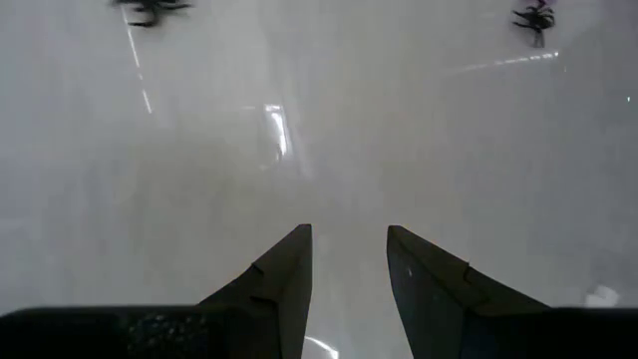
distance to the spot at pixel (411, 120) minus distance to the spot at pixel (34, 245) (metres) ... 0.047
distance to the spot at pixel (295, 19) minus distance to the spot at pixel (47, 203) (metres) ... 0.025
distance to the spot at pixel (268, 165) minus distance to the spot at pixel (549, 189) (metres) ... -0.055
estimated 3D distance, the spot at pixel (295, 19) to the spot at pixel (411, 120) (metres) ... 0.085
